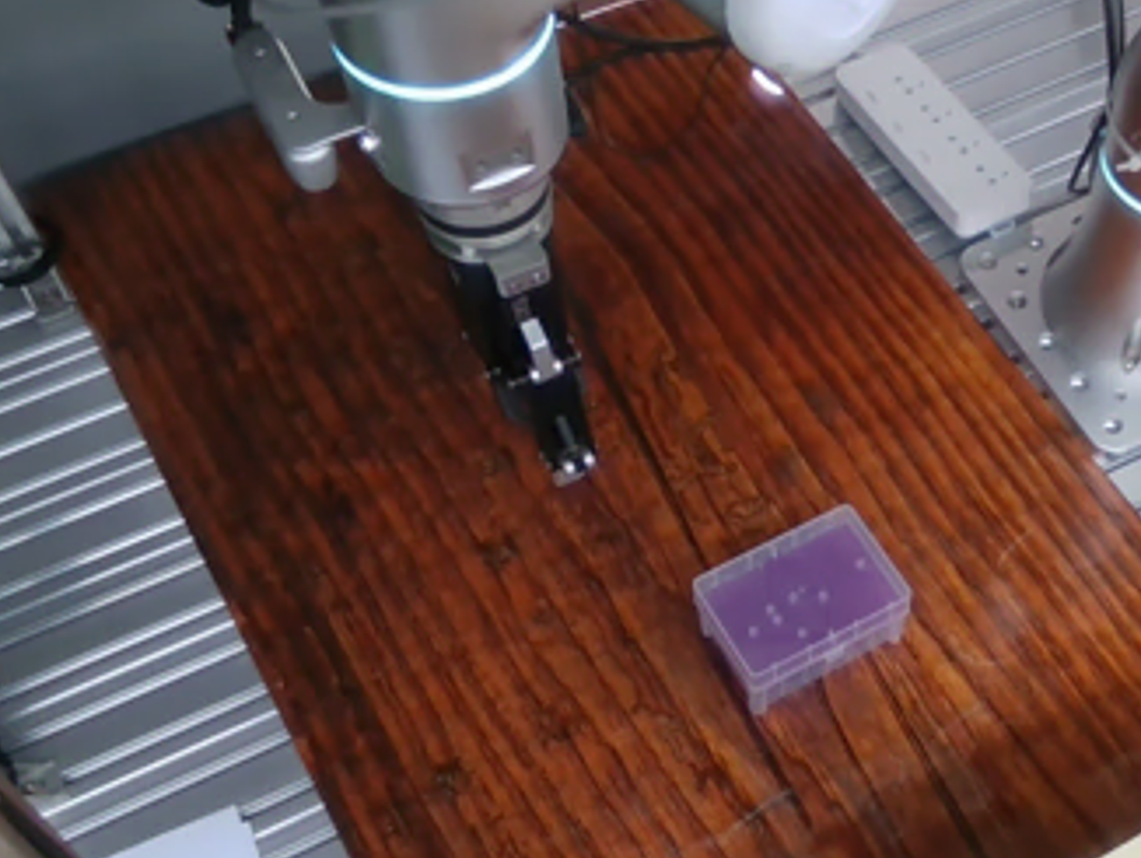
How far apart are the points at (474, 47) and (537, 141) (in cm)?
7.5
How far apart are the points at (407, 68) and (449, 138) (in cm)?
4.3
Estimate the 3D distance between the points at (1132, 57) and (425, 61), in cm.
53.8
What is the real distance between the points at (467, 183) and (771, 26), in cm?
18.3
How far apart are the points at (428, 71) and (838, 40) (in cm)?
17.7
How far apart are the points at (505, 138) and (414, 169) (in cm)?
4.7
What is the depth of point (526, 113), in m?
0.74
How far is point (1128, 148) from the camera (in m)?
1.09
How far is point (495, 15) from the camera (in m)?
0.69
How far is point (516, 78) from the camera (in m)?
0.72
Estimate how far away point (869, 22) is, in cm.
69.2
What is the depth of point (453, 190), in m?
0.76
